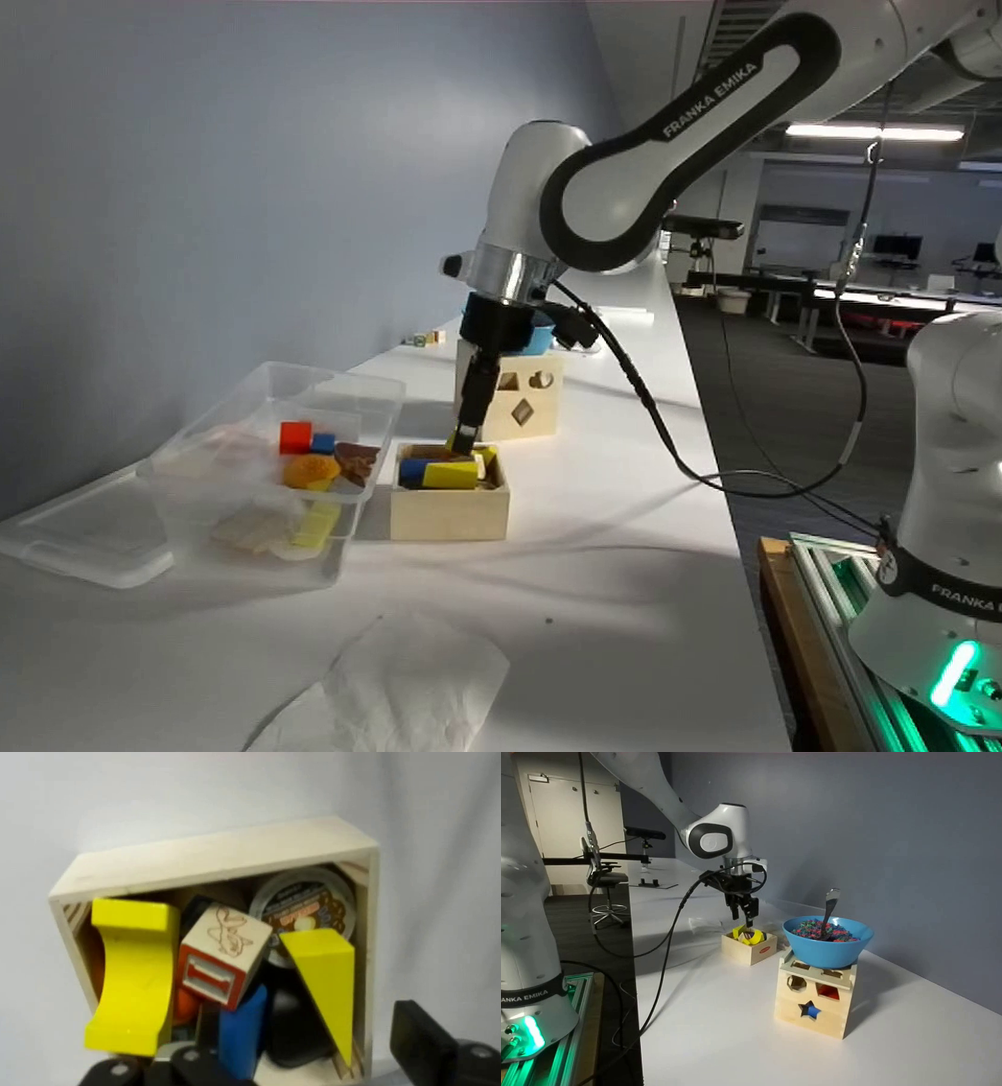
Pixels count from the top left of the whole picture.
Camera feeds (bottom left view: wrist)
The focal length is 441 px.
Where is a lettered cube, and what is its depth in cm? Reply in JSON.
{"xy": [221, 954], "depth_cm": 17.6}
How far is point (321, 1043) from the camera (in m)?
0.235
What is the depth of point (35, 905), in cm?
23.5
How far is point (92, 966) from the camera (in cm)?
18.7
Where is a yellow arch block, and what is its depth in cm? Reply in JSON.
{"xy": [134, 973], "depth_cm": 18.4}
